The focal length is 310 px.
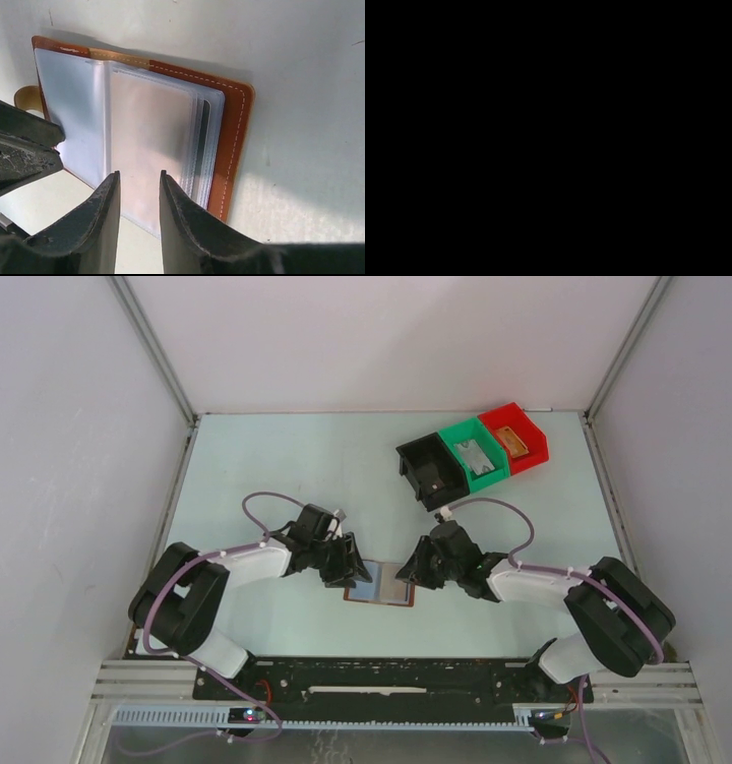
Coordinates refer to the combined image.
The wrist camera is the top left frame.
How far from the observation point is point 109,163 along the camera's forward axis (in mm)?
200

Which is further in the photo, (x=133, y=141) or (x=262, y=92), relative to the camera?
(x=133, y=141)

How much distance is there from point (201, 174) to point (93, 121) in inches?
3.14

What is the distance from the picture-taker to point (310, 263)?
3.3 centimetres

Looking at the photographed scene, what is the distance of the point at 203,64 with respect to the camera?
0.15 m

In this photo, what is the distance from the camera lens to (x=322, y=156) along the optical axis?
132 millimetres

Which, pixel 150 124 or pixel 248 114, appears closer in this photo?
pixel 248 114

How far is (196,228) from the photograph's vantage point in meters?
0.08

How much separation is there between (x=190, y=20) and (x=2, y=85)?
20.7 centimetres

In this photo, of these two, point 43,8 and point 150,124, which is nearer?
point 150,124

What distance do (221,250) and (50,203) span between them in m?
0.26

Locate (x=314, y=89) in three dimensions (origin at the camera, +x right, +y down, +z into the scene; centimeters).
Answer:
(4.9, -1.8, 12.5)

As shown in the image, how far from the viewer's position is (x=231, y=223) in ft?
0.55

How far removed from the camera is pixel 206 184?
0.536ft

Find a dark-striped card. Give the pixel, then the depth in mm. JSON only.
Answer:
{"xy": [201, 147], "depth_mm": 156}

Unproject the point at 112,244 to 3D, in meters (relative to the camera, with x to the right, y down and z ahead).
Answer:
(-0.025, 0.037, 0.105)

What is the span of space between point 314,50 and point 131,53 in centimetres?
9.1

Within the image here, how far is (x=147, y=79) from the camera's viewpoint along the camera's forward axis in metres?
0.16
